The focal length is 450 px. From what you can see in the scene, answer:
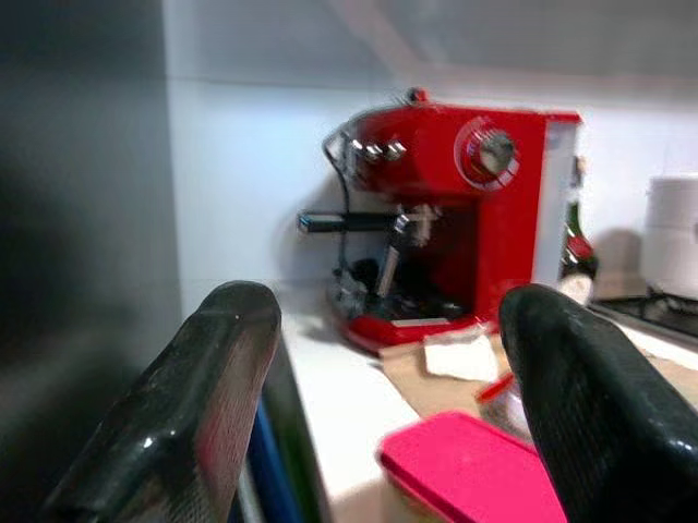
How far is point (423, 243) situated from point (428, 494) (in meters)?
0.402

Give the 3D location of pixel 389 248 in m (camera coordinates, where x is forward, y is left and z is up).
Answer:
(0.487, -0.038, 0.014)

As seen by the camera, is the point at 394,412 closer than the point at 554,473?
No

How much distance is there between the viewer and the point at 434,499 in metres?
0.179

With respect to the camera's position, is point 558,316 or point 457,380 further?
point 457,380

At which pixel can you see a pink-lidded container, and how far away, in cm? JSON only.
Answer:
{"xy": [464, 463], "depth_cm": 19.7}

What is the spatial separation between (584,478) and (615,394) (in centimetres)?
1.5

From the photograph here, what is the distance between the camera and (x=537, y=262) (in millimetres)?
510

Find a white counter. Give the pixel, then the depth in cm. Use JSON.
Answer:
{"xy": [338, 403], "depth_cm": 38.6}

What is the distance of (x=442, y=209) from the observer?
1.804 feet

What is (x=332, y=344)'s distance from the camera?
0.531 metres

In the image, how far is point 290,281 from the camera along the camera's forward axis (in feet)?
2.185

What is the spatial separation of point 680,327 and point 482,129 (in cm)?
39.2

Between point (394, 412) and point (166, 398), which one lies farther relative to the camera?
point (394, 412)

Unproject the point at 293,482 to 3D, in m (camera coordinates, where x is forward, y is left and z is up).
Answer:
(0.405, 0.057, -0.204)

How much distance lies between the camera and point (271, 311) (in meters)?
0.092

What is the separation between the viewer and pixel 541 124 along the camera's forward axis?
1.565 feet

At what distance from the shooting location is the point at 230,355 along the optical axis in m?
0.069

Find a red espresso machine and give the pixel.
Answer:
[459,217]

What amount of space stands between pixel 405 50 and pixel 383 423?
21.49 inches
